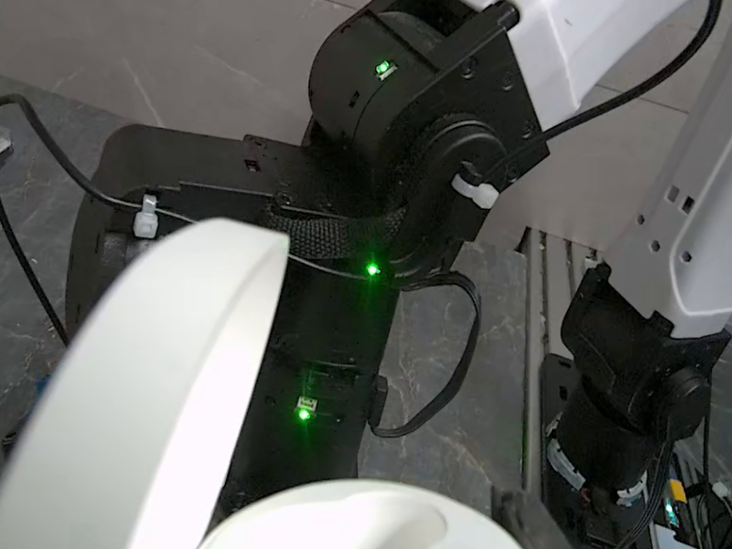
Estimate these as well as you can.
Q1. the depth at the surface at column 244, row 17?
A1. ~27.4 in

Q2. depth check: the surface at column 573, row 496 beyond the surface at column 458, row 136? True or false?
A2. True

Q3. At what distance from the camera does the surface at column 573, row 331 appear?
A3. ~16.4 in

